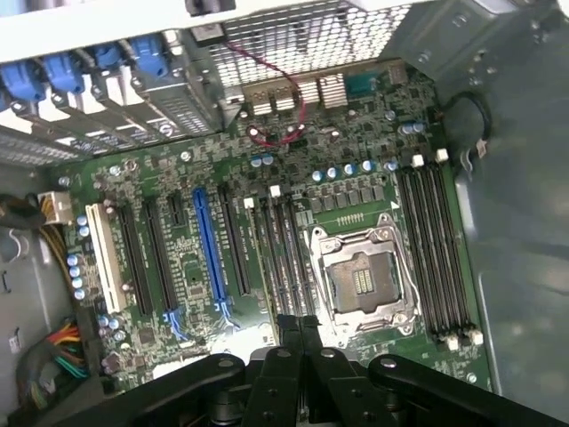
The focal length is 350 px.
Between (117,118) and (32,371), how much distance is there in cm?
16.8

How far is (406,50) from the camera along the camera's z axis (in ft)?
0.750

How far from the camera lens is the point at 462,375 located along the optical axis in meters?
0.293

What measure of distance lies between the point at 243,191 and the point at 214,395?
0.671 ft

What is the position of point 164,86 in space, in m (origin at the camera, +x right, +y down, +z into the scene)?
(-0.060, -0.066, 0.176)

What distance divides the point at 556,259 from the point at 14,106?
304 millimetres

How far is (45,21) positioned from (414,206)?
26.3 cm

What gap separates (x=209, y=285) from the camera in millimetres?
286

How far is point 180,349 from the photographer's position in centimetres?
28.6

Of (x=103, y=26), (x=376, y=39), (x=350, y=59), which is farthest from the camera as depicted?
(x=350, y=59)

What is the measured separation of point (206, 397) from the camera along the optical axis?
9.2cm

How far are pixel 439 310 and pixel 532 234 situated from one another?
0.101 m

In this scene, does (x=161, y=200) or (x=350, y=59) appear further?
(x=161, y=200)

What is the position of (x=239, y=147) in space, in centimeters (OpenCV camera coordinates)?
(-3.6, -5.7, 28.5)

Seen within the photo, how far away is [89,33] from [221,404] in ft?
0.460

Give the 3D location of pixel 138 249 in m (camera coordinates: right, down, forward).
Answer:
(-0.119, 0.026, 0.284)

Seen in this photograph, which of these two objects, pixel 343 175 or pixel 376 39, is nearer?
pixel 376 39

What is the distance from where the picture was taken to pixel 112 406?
0.078 m

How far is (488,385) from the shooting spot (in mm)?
294

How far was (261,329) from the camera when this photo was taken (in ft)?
0.942

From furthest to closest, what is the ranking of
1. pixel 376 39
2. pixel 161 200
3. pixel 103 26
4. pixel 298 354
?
pixel 161 200, pixel 376 39, pixel 103 26, pixel 298 354

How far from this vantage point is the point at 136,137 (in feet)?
0.834

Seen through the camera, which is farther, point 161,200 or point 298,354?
point 161,200
